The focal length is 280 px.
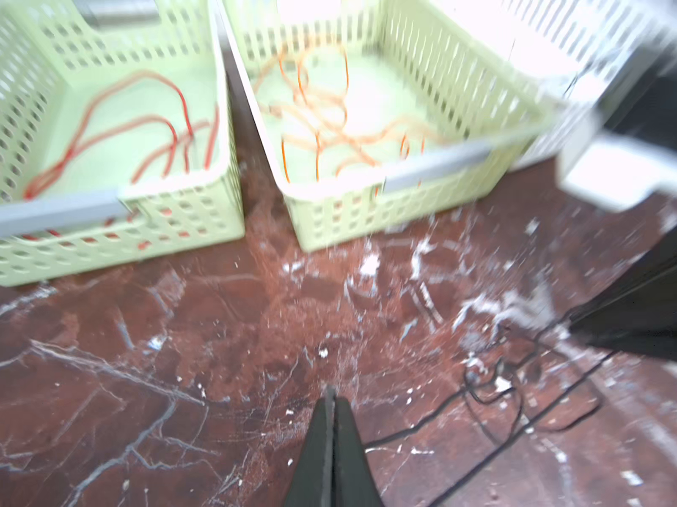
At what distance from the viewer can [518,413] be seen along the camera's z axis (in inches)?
7.67

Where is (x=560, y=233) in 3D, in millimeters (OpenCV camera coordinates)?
(204, -17, 266)

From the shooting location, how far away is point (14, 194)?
0.809 feet

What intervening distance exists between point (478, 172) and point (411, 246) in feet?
0.257

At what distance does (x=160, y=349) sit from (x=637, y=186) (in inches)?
10.89

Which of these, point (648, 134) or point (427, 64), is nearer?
point (648, 134)

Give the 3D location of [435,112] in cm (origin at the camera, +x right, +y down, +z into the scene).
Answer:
(10.9, -15.0, 32.5)

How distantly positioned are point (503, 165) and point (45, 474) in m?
0.379

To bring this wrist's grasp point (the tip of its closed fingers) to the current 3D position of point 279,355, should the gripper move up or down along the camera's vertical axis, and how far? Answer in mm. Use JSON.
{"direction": "down", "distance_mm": 19}

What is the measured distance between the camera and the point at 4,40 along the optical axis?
0.270m

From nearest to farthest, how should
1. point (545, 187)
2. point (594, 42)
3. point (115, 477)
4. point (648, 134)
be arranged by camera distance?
point (648, 134), point (115, 477), point (545, 187), point (594, 42)

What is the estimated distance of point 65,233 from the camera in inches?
7.61

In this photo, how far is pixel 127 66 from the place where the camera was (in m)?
0.347

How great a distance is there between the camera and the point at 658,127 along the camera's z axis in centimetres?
9.6

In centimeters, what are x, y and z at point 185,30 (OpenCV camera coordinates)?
(-18.5, -25.2, 33.8)

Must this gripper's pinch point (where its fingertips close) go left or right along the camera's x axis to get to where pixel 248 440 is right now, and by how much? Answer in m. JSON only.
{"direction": "left", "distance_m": 0.055}

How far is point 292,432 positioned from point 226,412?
0.046 m

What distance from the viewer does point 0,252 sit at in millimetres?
187

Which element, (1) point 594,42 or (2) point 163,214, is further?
(1) point 594,42

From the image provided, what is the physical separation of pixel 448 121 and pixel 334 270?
20.2cm

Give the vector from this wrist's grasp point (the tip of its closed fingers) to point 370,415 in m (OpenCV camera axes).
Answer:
(0.024, 0.051, 0.097)

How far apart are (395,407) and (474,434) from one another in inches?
2.08

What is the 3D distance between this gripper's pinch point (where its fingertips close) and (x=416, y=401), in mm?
124

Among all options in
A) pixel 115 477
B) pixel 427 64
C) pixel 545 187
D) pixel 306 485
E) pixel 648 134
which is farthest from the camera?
pixel 427 64

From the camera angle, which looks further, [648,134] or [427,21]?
[427,21]

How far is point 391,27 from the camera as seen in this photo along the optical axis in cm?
36.0

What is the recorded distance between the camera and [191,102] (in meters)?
0.333
